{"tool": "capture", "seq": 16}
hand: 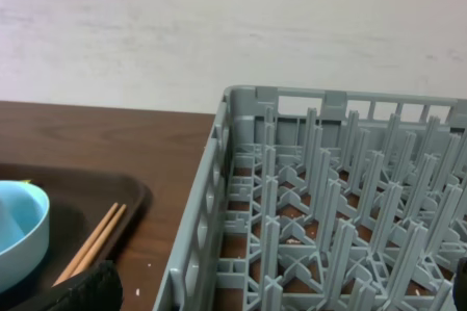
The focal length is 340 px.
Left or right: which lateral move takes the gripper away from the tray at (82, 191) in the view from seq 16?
Right.
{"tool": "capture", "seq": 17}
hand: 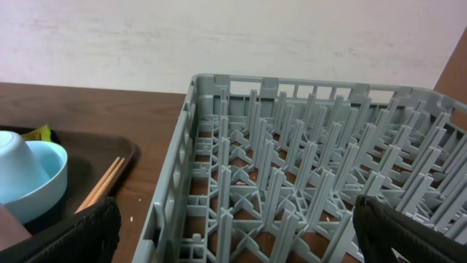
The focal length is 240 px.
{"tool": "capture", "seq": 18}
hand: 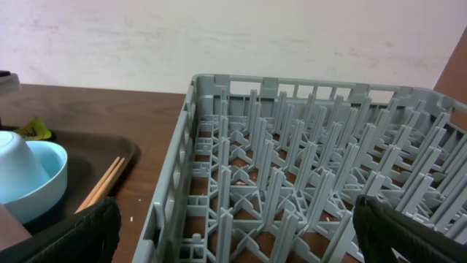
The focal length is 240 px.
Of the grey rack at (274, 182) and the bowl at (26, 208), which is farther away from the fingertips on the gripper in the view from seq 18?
The bowl.
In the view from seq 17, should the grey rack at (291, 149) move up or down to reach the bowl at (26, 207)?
Down.
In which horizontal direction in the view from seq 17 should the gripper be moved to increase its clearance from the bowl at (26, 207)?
Right.
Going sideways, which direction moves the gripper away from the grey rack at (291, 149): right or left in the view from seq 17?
Left.
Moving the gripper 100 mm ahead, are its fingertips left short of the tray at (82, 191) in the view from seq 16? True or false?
True.
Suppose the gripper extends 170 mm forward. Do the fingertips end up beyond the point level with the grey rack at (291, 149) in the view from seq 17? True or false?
False.
